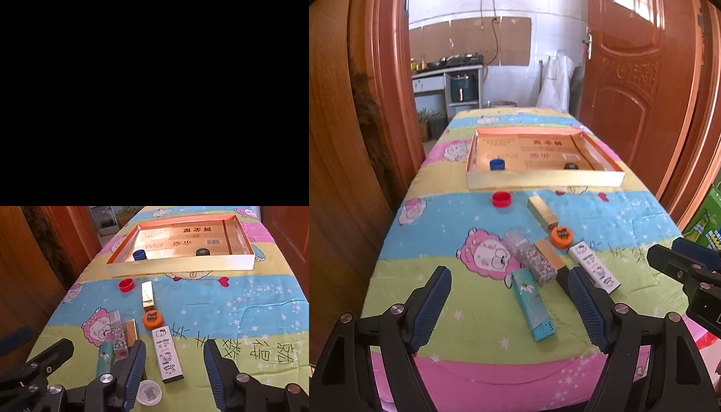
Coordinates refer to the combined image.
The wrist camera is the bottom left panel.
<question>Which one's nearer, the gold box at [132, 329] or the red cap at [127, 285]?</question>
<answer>the gold box</answer>
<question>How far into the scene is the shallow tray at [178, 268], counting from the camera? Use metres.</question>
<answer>Roughly 0.330 m.</answer>
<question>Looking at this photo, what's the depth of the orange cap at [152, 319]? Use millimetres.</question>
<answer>About 249 mm.</answer>
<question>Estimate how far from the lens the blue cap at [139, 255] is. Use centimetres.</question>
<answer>Its depth is about 39.6 cm.</answer>
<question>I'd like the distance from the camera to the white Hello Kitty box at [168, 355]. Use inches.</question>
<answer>That's 8.1 in.</answer>
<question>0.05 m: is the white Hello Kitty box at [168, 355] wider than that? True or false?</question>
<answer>False</answer>
